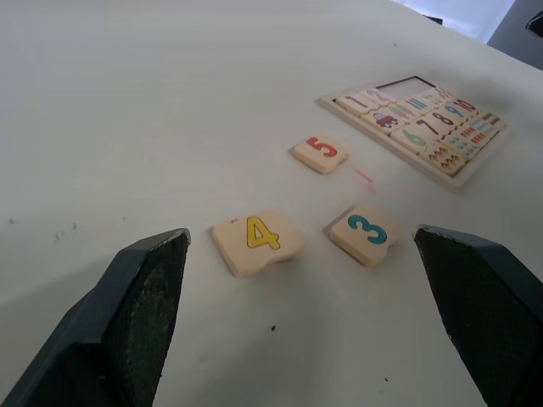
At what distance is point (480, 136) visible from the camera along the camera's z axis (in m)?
0.300

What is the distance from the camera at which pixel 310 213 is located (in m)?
0.171

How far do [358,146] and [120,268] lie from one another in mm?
199

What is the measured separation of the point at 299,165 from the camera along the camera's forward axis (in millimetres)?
200

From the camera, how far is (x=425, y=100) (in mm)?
331

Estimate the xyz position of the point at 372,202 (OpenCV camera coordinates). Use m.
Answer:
(0.059, -0.001, 0.192)

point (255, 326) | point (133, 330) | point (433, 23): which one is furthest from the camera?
point (433, 23)

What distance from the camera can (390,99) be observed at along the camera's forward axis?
1.012ft

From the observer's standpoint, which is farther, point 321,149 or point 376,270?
point 321,149

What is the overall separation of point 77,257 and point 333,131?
18.4 cm

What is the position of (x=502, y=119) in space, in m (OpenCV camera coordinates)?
(0.261, -0.094, 0.367)

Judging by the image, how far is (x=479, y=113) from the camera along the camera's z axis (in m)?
0.351

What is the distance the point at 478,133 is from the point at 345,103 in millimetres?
136

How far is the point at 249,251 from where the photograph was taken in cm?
13.7

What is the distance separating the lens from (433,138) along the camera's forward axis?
26.9 centimetres

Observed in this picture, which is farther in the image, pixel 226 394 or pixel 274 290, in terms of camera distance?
pixel 274 290

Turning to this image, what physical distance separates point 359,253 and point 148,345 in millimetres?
108

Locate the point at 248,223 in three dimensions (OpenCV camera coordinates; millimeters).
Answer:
(-10, 9, 149)

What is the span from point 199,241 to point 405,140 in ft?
0.611

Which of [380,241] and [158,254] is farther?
[380,241]

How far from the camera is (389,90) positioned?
13.21 inches

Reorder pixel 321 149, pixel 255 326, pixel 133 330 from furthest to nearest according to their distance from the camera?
pixel 321 149 → pixel 255 326 → pixel 133 330

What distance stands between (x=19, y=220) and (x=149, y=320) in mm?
90
